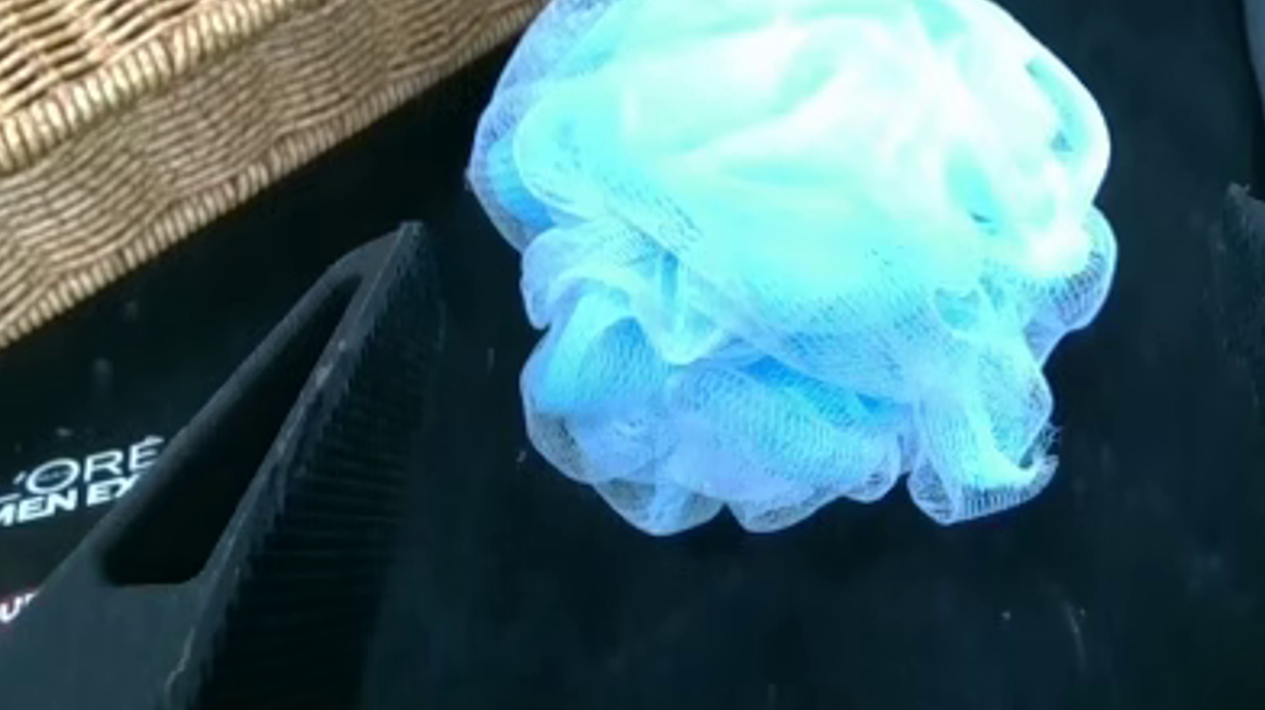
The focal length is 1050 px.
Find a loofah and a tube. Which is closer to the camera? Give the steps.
Loofah: pixel (808, 217), depth: about 19.1 cm
Tube: pixel (66, 495), depth: about 23.6 cm
Depths: 19.1 < 23.6
Answer: loofah
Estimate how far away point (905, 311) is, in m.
0.193
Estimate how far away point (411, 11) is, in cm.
26.3
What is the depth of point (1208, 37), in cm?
34.2
